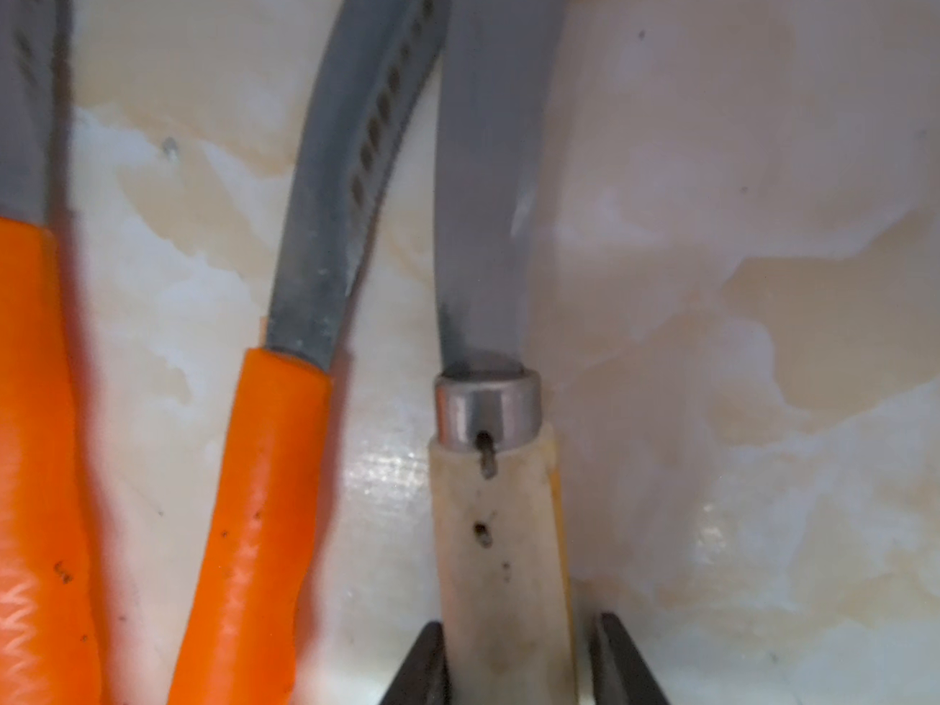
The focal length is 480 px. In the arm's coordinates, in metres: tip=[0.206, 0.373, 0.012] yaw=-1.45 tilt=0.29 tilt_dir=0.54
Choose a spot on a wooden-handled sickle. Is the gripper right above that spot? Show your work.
Wooden-handled sickle: at (497, 556)
Where the gripper would land: (526, 651)
Error right in the picture ≈ -0.004 m
Error up in the picture ≈ 0.028 m
Picture right, in the arm's axes = (cos(yaw), sin(yaw)) = (cos(-1.45), sin(-1.45)) = (0.121, -0.993)
Picture up, in the arm's axes = (-sin(yaw), cos(yaw)) = (0.993, 0.121)
Move = error right × picture right + error up × picture up = -0.004 × (0.121, -0.993) + 0.028 × (0.993, 0.121) = (0.027, 0.007) m
Target = tip + move = (0.206, 0.373) + (0.027, 0.007) = (0.233, 0.380) m
Length of the move = √(0.027² + 0.007²) = 0.028 m
Lined up (within 0.02 m)? 0.028 ≥ 0.02, so no
